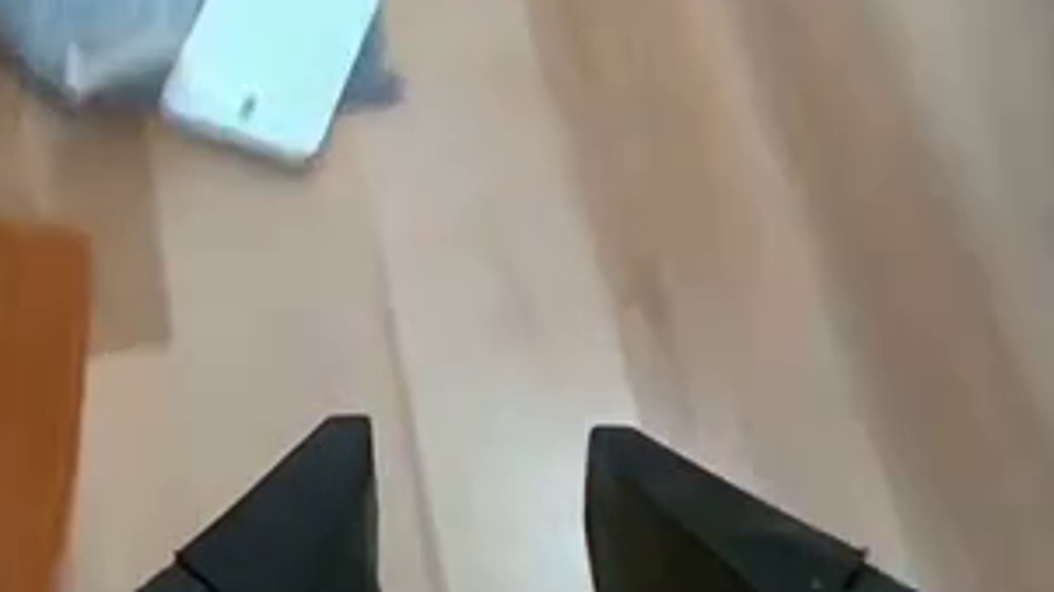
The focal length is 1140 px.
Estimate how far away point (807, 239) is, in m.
0.24
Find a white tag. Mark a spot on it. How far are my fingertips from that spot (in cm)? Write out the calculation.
Where the fingertips would meet: at (481, 465), depth ≈ 10.9 cm
White tag: at (271, 50), depth ≈ 24.5 cm
Ahead = object depth - fingertip depth = 24.5 - 10.9 = 13.6 cm
Right of the fingertips ≈ -3.2 cm
Down from the fingertips ≈ -6.6 cm
Total distance = √(ahead² + right² + down²) = √(13.6² + (-3.2)² + (-6.6)²) = 15.5 cm
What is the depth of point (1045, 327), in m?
0.23
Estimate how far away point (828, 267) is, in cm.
23.6
